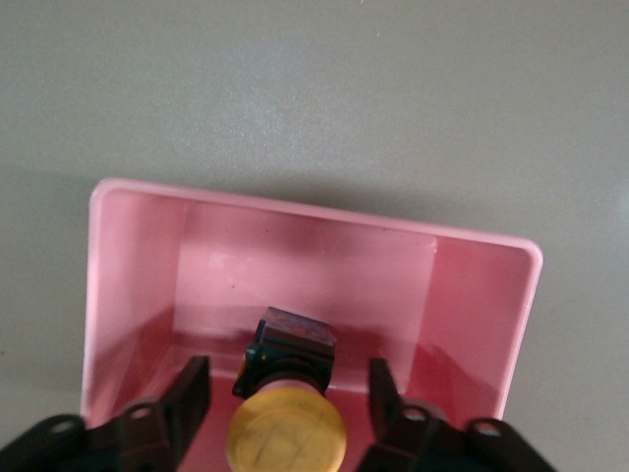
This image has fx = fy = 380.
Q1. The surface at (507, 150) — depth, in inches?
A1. About 7.4 inches from the camera.

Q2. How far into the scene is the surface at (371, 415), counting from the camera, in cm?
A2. Depth: 14.1 centimetres.

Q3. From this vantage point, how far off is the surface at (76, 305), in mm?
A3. It's about 187 millimetres away.

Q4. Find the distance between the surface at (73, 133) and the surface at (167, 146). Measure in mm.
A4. I get 43 millimetres.

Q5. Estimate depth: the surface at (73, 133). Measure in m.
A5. Estimated at 0.174 metres.

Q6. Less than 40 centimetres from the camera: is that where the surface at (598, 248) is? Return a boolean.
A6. True

